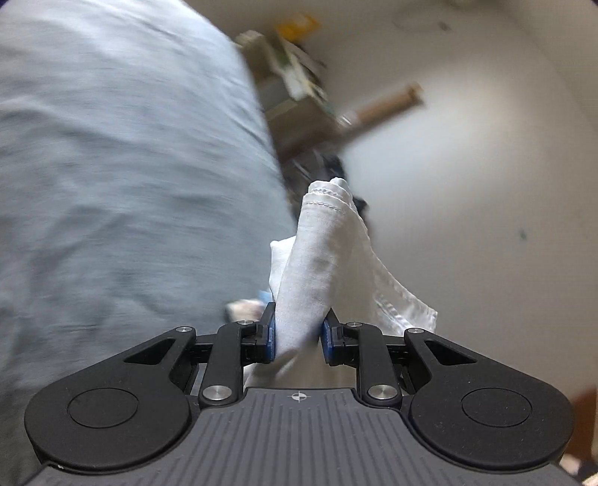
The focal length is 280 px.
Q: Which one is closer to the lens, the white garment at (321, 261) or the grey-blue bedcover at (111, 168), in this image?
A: The white garment.
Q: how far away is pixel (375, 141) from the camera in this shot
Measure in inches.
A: 69.5 inches.
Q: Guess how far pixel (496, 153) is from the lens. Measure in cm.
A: 140.8 centimetres.
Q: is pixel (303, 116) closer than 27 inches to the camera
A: No.
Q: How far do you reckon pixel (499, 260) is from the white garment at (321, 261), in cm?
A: 173.2 centimetres.
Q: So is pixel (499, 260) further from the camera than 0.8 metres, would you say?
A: Yes.
